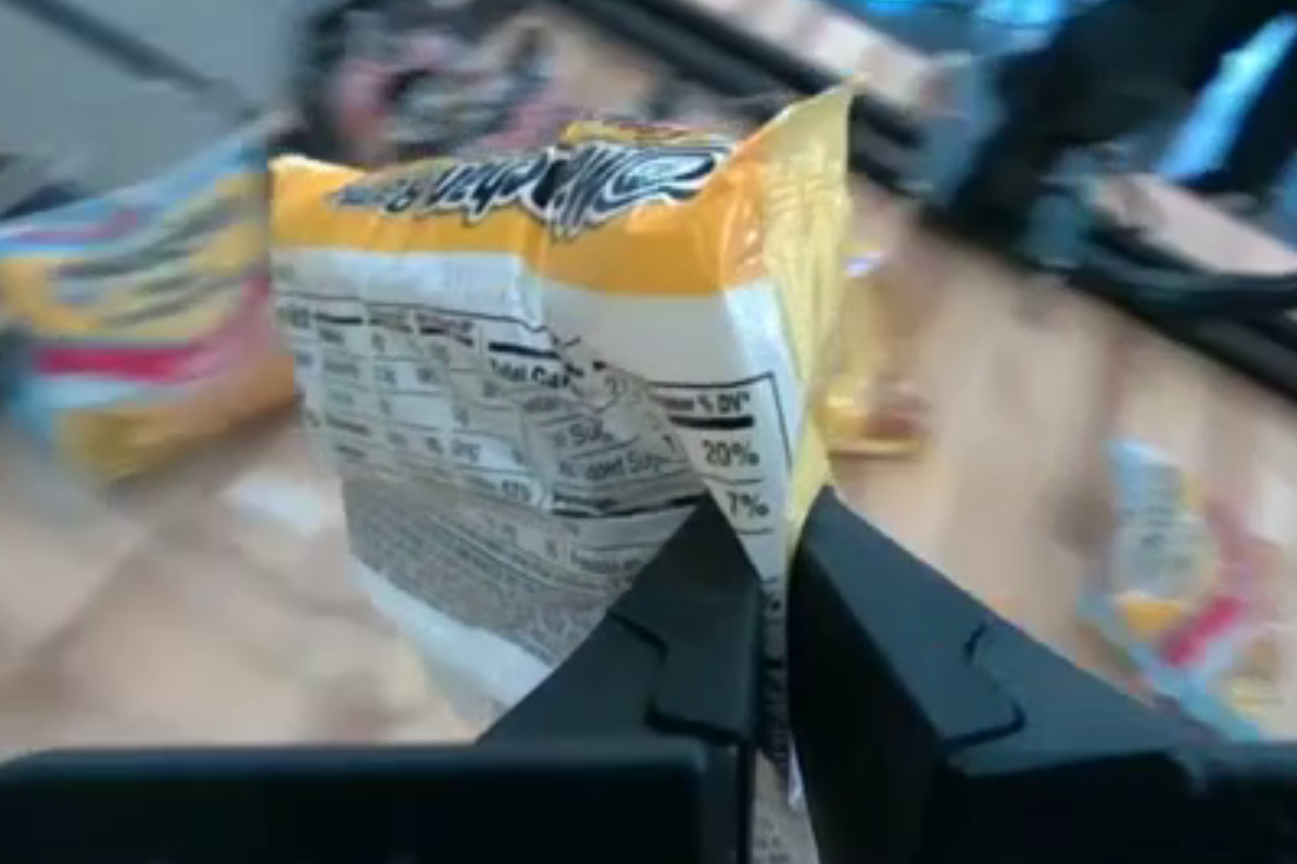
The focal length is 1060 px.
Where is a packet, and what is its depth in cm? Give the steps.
Position in the image: (125, 275)
Endpoints: (103, 196), (190, 449)
Size in the image = √((190 − 103)² + (449 − 196)²) = 268 px
Real size ≈ 11.1 cm
Distance from the camera = focal length × real size / size in the image = 1060 × 11.1 / 268 = 43.9 cm
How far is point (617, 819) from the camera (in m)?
0.035
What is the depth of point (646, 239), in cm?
9.0
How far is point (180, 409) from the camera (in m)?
0.441
